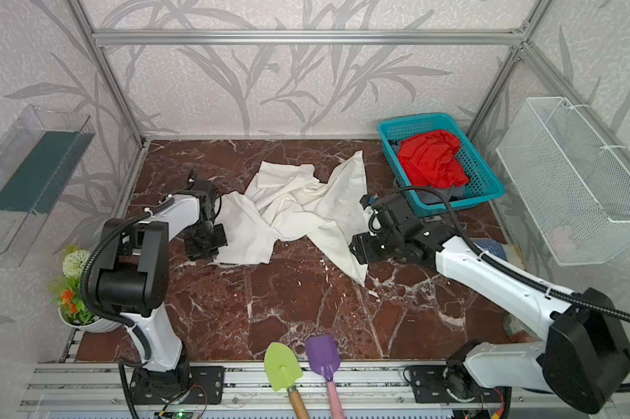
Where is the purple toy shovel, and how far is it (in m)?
(323, 351), 0.790 m
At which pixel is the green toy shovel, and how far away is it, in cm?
(283, 372), 76.3 cm
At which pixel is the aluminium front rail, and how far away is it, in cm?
(45, 386), 76.3 cm
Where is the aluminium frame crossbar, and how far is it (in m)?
(489, 37), 0.974 m
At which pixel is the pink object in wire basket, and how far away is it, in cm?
(559, 241), 75.1 cm
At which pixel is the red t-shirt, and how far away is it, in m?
(428, 161), 1.031 m
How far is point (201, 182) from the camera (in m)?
0.83
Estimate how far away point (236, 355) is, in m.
0.79
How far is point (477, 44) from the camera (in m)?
1.02
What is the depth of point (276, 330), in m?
0.83
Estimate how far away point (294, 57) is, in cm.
105.3
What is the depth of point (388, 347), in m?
0.81
